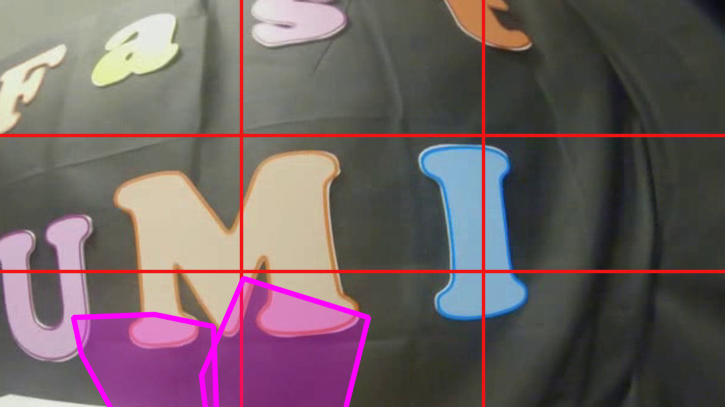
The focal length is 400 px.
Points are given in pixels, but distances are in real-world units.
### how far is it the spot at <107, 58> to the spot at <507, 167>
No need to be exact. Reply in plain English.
About 84 centimetres, straight-line.

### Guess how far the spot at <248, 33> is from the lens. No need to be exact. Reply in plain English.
70 centimetres or so.

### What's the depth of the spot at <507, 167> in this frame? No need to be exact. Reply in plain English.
The camera is 62 centimetres from the spot at <507, 167>.

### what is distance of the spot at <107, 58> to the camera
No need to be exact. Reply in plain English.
Depth: 68 centimetres.

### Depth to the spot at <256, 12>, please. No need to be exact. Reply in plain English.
72 centimetres.

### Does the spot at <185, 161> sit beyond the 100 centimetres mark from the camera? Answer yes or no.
No.

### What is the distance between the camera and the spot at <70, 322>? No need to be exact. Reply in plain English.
Depth: 49 centimetres.

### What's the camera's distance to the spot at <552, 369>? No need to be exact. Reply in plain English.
The spot at <552, 369> sits about 53 centimetres away.

